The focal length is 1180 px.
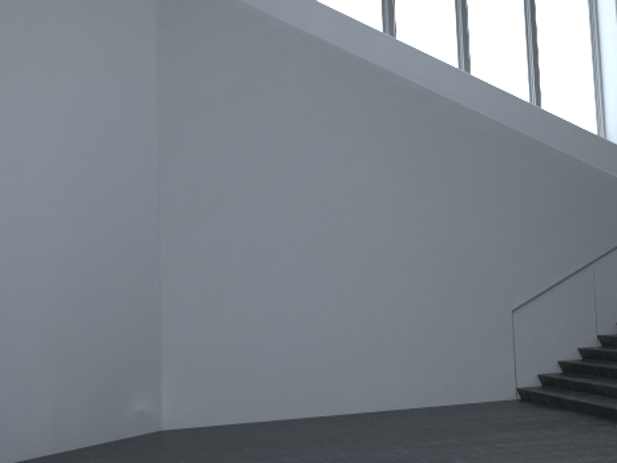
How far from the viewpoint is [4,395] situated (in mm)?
12309

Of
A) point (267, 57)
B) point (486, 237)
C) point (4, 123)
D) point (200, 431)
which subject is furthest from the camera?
point (486, 237)

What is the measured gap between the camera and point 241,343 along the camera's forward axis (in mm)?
15519

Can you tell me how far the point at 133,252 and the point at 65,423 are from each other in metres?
2.35

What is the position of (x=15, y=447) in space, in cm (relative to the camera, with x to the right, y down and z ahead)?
(-297, 218, 1243)

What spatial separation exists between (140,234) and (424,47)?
5.57 metres

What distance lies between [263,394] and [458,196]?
403 cm

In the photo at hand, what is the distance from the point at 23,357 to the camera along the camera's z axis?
1260cm

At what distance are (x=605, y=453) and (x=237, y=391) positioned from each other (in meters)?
5.80

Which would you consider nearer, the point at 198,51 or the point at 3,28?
the point at 3,28

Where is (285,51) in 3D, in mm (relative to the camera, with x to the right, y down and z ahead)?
(-320, -2467, 16058)

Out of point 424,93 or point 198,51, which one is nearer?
point 198,51

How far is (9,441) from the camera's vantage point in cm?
1236

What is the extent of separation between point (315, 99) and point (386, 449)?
229 inches

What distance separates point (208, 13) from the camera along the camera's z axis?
15647mm

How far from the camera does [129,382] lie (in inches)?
567

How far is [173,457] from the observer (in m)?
12.2

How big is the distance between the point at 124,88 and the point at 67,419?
4.04m

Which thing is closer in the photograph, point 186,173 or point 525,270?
point 186,173

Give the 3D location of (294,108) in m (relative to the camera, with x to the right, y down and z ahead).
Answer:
(-0.19, -1.68, 16.05)

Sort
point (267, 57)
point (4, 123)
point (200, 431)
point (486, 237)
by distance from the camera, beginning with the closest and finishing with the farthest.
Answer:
point (4, 123), point (200, 431), point (267, 57), point (486, 237)

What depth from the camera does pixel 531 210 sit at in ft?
57.4

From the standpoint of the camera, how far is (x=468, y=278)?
668 inches
